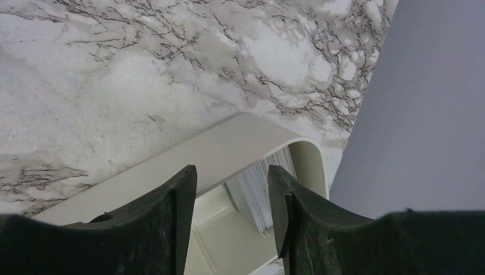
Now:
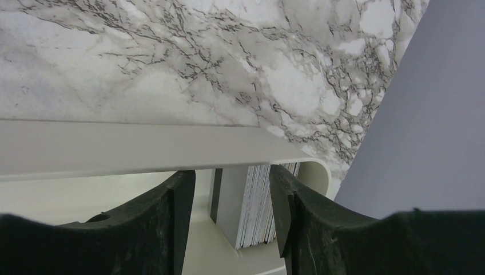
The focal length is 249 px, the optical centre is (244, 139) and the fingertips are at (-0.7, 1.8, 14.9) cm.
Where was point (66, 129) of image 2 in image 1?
[45, 124]
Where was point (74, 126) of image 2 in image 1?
[54, 120]
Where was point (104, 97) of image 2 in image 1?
[81, 87]
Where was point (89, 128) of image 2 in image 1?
[69, 120]
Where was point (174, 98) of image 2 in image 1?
[153, 82]
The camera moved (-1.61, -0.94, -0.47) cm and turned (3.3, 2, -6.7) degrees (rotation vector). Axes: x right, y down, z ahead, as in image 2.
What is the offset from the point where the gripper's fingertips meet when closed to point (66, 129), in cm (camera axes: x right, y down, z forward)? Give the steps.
Same point in image 1: (45, 124)
Lens distortion: small
Corrected for the turn = (45, 124) rotated by (-3.3, -2, 6.7) degrees = (34, 114)
Shift in x = 34 - 66 = -32 px
Pixels from centre = 34 - 244 = -210 px
Depth = (focal length · move right - pixels from centre · move ahead) / shift = (249 · (-1.61) - (-210) · (-0.47)) / (-32) = (-400.89 - 98.7) / (-32) = -499.59 / (-32) = 15.6 cm
Right of the camera ≈ -11.3 cm
Down from the camera ≈ -0.6 cm
Offset = (right, down, depth) - fingertips = (-11.3, -0.6, 15.6) - (-0.7, 1.8, 14.9) = (-10.6, -2.4, 0.7) cm
Between the fingers? no
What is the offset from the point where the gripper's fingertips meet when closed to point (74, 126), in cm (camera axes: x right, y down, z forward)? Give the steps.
Same point in image 1: (54, 120)
Lens distortion: small
Corrected for the turn = (54, 120) rotated by (-3.3, -2, 6.7) degrees = (44, 111)
Shift in x = 44 - 74 = -30 px
Pixels from centre = 44 - 244 = -200 px
Depth = (focal length · move right - pixels from centre · move ahead) / shift = (249 · (-1.61) - (-200) · (-0.47)) / (-30) = (-400.89 - 94) / (-30) = -494.89 / (-30) = 16.5 cm
Right of the camera = (x - centre x) · depth / focal length = (74 - 244) · 16.5 / 249 = -11.3 cm
Down from the camera = (y - centre y) · depth / focal length = (126 - 139) · 16.5 / 249 = -0.9 cm
Offset = (right, down, depth) - fingertips = (-11.3, -0.9, 16.5) - (-0.7, 1.8, 14.9) = (-10.6, -2.7, 1.6) cm
Between the fingers? no
